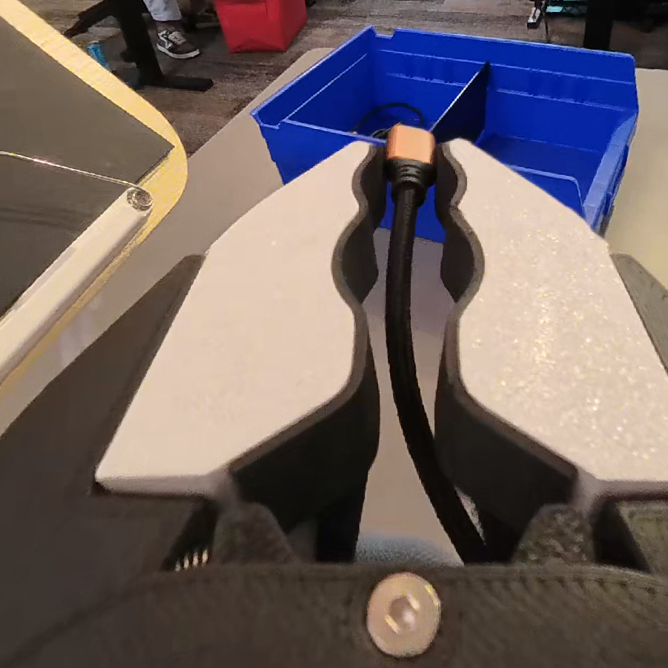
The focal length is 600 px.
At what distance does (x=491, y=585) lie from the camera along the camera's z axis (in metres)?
0.06

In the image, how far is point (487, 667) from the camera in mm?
52

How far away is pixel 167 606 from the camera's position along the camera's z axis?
5.8cm

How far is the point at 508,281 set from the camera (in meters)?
0.09

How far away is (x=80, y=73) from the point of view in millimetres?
321

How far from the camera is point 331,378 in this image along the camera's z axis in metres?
0.08

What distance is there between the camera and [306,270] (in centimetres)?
9.1

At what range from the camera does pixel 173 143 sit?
33.6 centimetres

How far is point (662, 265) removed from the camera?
1.456 ft
